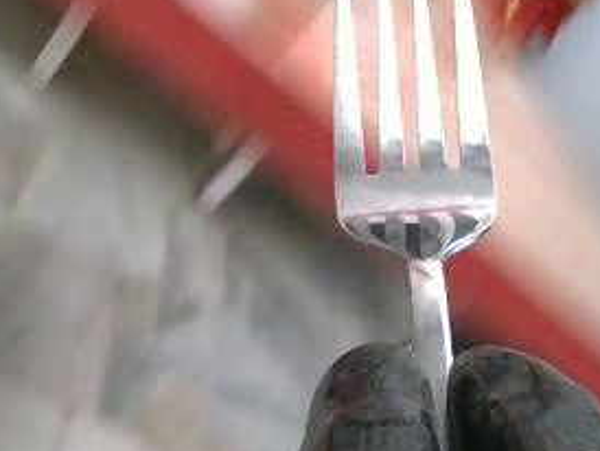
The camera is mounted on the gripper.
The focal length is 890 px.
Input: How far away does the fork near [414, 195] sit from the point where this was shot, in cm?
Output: 12.5 centimetres
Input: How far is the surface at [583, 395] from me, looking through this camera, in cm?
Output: 7.6 centimetres
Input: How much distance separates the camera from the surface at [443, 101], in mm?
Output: 136 millimetres
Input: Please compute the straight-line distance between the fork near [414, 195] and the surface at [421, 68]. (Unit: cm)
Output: 2.3 centimetres
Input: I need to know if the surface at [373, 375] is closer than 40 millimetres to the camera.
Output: No
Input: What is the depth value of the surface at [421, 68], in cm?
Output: 13.7 centimetres
